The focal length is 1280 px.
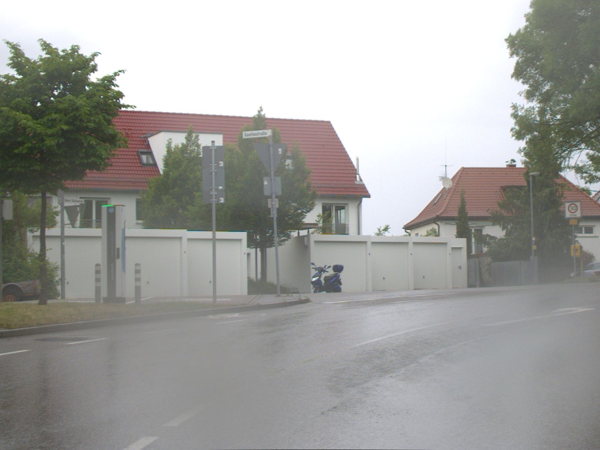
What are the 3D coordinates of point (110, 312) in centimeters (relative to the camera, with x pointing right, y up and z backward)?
(-307, -141, -2089)

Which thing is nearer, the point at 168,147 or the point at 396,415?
the point at 396,415

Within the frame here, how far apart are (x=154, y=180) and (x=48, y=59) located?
44506mm

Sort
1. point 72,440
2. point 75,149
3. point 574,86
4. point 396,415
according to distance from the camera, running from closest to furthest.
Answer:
point 72,440 < point 396,415 < point 75,149 < point 574,86

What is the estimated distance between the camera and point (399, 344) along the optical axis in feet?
51.3

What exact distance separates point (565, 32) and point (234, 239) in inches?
597

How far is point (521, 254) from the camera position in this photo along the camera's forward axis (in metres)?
72.8

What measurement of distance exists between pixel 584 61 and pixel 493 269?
30602 mm

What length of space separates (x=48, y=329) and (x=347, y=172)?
53817 millimetres

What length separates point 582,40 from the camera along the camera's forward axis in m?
45.6

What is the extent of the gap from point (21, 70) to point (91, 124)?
1.71 metres

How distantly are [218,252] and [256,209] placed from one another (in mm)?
2731

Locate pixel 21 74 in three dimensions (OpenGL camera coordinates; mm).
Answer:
(-4726, 2538, -21891)

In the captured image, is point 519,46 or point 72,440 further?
point 519,46

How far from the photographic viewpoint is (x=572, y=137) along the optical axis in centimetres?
4967

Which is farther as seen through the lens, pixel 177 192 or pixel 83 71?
pixel 177 192

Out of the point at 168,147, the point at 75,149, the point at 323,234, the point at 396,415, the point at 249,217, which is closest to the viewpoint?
the point at 396,415

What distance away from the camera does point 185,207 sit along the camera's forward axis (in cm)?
6003

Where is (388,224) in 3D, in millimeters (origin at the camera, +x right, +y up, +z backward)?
(4413, 25, -64044)

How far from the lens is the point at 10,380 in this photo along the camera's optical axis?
12.5 m

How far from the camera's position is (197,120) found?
7229 centimetres

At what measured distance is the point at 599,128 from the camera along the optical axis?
48347mm

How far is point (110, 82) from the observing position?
2284 cm
